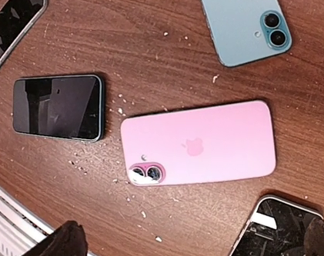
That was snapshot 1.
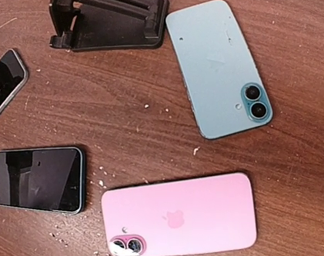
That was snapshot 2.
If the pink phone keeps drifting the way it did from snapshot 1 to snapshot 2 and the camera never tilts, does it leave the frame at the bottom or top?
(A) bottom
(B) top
(A)
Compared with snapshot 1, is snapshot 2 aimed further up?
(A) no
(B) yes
(B)
